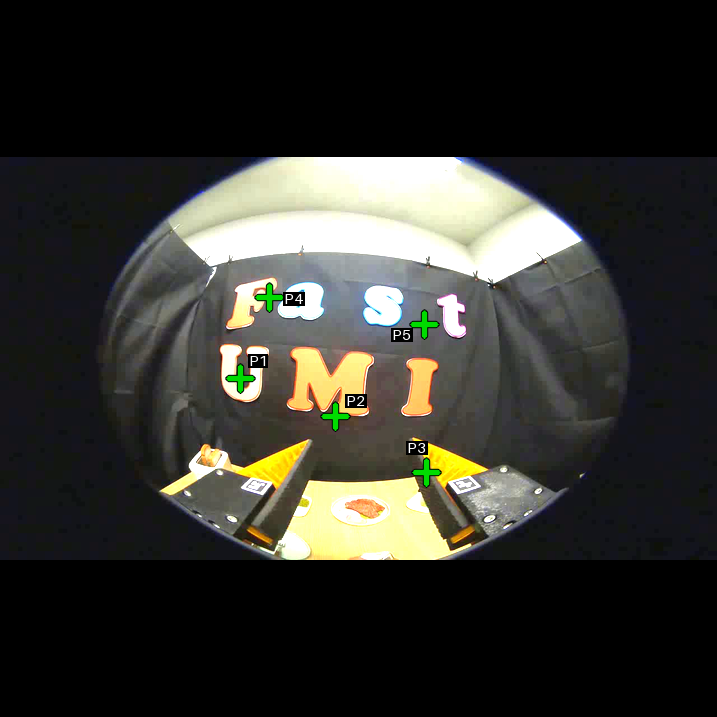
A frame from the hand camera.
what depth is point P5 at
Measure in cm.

~86.5 cm.

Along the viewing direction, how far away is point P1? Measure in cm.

~76.5 cm.

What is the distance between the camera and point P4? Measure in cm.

~80.9 cm.

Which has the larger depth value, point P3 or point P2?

Point P2.

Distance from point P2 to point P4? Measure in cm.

~76.1 cm.

